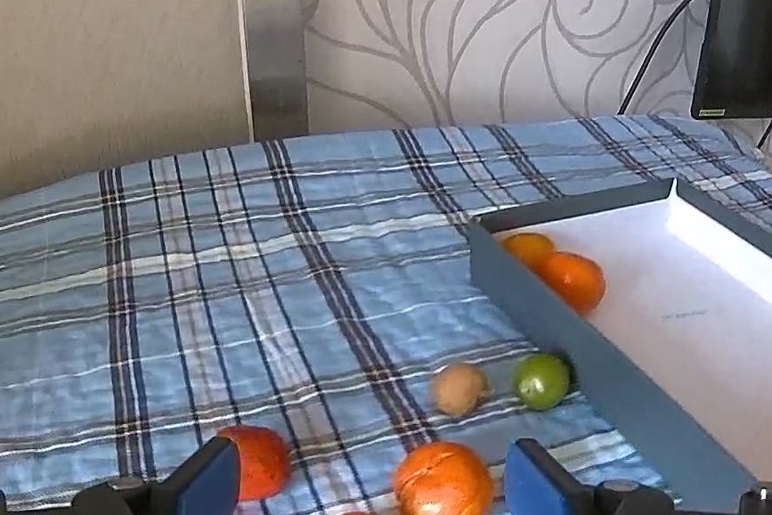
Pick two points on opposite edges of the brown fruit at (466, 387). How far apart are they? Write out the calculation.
Real size: about 2.6 cm
Edges: (432, 396), (487, 382)
Size in pixels = sqrt((487 - 432)^2 + (396 - 382)^2) = 57 px
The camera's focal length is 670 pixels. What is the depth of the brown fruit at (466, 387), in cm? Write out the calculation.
Depth = focal length * real size / size in pixels = 670 * 2.6 / 57 = 30.6 cm
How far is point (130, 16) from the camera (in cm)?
50.6
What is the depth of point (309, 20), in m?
0.606
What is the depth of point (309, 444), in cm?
29.5
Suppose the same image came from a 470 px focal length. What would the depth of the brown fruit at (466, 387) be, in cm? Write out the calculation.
Depth = focal length * real size / size in pixels = 470 * 2.6 / 57 = 21.4 cm
